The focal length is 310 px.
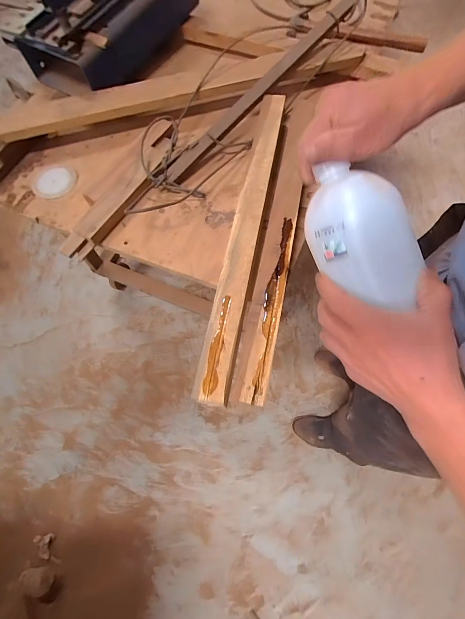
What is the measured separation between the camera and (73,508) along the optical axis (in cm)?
106.6

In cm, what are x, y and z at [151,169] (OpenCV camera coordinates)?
(-16.3, -28.2, 63.0)

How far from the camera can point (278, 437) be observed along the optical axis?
1142 mm

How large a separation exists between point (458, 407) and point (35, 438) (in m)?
1.330

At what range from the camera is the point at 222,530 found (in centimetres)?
104.3

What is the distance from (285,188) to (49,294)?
1.200 meters

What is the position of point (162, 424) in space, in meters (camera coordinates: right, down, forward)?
(-0.259, 0.430, 1.166)

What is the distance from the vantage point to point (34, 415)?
3.855 feet

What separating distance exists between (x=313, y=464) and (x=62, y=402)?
96.0 cm

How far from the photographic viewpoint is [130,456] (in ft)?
3.692

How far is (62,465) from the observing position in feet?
3.643

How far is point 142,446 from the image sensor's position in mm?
1137

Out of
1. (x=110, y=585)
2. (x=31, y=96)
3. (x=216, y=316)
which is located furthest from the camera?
(x=110, y=585)

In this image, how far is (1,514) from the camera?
41.02 inches

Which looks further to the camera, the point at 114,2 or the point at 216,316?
the point at 114,2

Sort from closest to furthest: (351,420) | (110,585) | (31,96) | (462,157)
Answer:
(351,420) → (31,96) → (110,585) → (462,157)

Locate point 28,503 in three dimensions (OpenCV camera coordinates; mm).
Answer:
(-687, 657, 1058)

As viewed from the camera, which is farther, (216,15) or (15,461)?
(15,461)

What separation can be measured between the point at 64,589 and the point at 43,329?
0.894m

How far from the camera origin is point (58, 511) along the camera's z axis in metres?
1.057

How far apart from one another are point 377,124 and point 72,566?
1.379 metres

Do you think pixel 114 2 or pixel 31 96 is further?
pixel 31 96

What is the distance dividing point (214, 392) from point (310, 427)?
82.4cm
